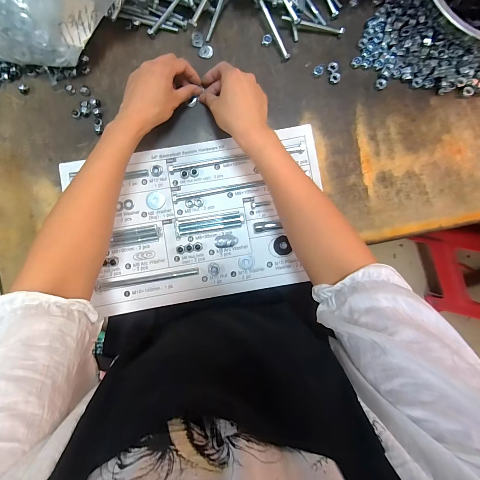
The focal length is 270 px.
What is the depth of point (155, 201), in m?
0.427
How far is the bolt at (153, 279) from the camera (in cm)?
41.5
